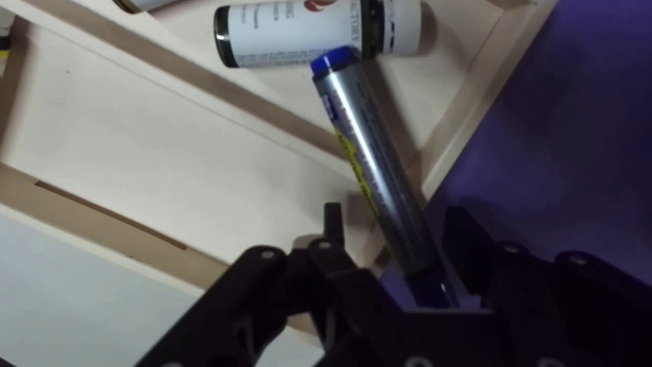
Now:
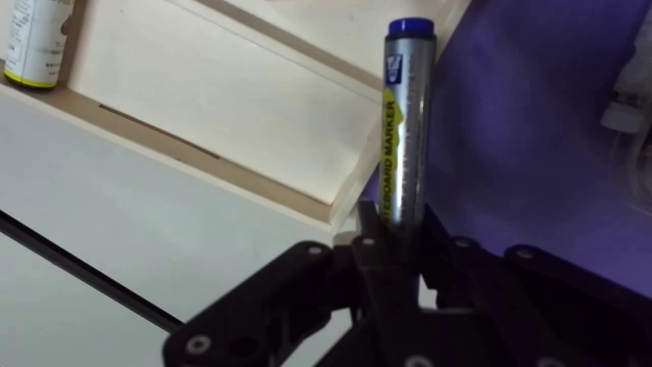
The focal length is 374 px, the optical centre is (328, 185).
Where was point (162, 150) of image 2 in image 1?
[111, 243]
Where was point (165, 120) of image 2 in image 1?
[120, 202]
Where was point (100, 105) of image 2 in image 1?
[36, 182]
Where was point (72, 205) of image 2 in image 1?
[0, 298]
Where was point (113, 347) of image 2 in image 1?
out of view
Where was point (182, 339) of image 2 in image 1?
on the gripper
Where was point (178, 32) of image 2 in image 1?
[139, 99]
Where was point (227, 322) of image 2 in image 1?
on the gripper
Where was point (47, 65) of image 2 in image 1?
out of view
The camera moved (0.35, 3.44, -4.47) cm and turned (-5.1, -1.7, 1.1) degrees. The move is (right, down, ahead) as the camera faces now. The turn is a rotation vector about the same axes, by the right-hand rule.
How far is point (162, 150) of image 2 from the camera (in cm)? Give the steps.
In image 1: (111, 243)
Lens distortion: small
Without the rotation = (111, 243) rotated by (5.1, 1.7, -1.1) degrees = (128, 213)
Shift in y = 213 − 150 = 63 px
Pixels from centre = 213 − 185 = 28 px
Depth = (focal length × move down − pixels from centre × move ahead) ÷ shift = (374 × 3.44 − 28 × (-4.47)) ÷ 63 = (1286.56 − (-125.16)) ÷ 63 = 1411.72 ÷ 63 = 22.4 cm
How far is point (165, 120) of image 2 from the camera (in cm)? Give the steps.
In image 1: (120, 202)
Lens distortion: small
Without the rotation = (120, 202) rotated by (5.1, 1.7, -1.1) degrees = (134, 173)
Shift in y = 173 − 120 = 53 px
Pixels from centre = 173 − 185 = -12 px
Depth = (focal length × move down − pixels from centre × move ahead) ÷ shift = (374 × 3.44 − (-12) × (-4.47)) ÷ 53 = (1286.56 − 53.64) ÷ 53 = 1232.92 ÷ 53 = 23.3 cm
